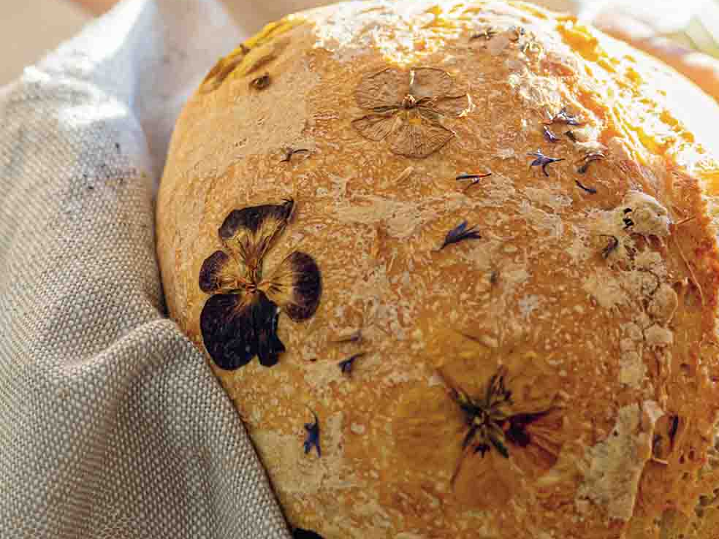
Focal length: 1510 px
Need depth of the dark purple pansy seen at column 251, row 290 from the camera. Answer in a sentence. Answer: Its depth is about 395 mm.
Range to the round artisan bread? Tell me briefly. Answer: Depth: 380 mm.
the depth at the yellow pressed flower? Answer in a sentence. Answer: That's 378 mm.
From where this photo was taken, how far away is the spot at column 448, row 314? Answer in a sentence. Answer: It's 380 mm away.
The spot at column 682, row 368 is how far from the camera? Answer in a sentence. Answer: The depth is 396 mm.
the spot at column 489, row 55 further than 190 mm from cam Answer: Yep.
